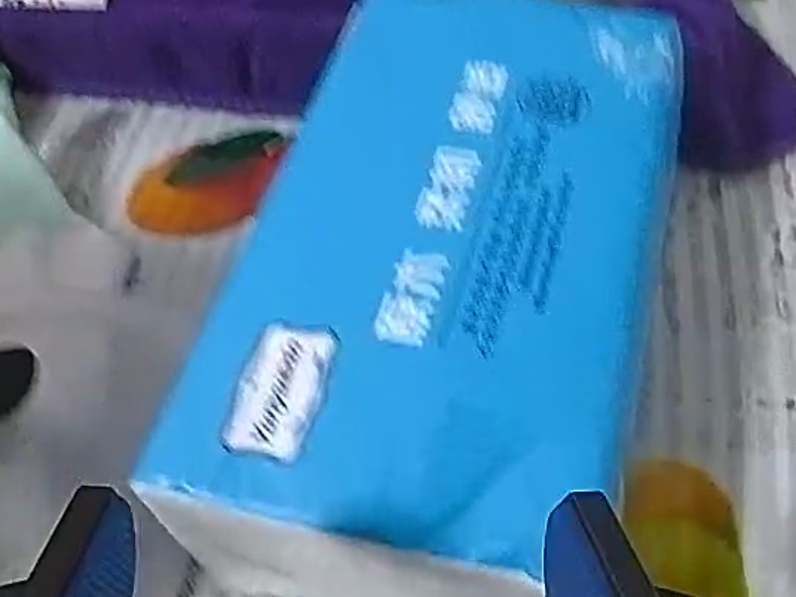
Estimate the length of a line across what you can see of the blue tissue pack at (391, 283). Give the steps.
Actual size: about 8.5 cm
Edge pixels: (246, 242), (640, 354)
Apparent size = sqrt((640 - 246)^2 + (354 - 242)^2) = 410 px
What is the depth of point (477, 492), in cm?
15.3
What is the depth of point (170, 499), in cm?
16.6
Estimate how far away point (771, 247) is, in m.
0.239
